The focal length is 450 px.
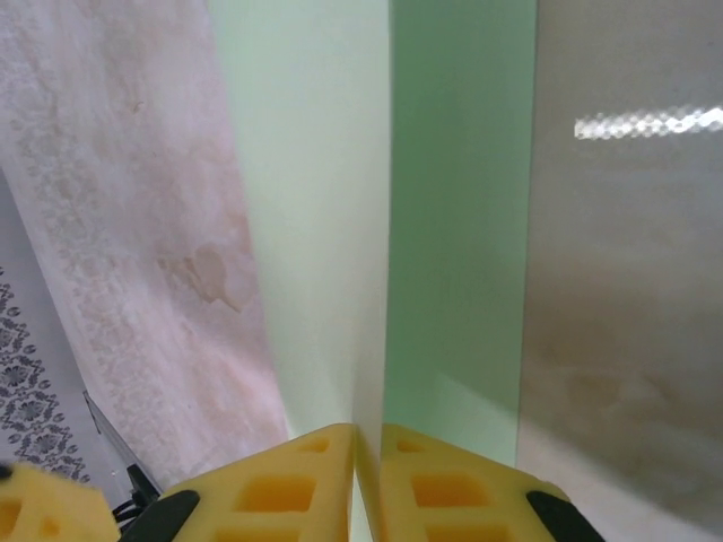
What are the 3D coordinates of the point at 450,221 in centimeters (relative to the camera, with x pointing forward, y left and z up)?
(8.7, -1.7, 1.1)

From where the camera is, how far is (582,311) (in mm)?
78

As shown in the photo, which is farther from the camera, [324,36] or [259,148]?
[259,148]

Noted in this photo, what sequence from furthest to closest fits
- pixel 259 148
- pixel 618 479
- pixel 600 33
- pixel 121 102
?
pixel 121 102 → pixel 259 148 → pixel 618 479 → pixel 600 33

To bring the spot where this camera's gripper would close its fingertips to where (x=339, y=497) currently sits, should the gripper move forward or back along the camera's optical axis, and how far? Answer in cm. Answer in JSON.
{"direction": "back", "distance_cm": 3.1}

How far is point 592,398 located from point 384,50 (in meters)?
0.08

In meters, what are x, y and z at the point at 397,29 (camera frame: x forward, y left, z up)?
(0.082, -0.006, 0.046)

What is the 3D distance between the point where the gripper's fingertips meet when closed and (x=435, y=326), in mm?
29

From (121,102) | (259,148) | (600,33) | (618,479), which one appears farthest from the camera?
(121,102)

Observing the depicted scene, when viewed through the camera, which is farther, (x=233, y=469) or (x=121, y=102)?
(x=121, y=102)

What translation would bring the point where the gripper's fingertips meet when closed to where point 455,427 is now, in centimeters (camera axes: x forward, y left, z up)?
(1.1, -2.2, -0.1)

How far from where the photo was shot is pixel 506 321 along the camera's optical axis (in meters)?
0.09

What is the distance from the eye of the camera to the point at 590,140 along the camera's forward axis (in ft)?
0.22

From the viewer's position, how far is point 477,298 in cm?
8.8

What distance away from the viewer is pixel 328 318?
129mm

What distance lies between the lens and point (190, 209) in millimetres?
178

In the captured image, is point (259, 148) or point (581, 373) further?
point (259, 148)

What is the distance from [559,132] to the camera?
71mm

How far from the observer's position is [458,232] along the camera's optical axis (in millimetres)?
86

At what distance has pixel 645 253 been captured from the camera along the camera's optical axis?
0.07m

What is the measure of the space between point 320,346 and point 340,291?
0.03 metres

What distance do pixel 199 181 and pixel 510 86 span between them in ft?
0.42

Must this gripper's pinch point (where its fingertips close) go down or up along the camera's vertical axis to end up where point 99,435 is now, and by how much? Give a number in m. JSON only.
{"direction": "down", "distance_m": 0.215}

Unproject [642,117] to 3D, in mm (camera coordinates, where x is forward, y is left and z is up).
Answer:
(62, -40, 22)

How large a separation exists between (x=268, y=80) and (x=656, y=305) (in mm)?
101

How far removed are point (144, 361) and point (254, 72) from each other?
0.880 ft

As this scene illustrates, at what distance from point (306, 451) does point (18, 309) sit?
2.267 ft
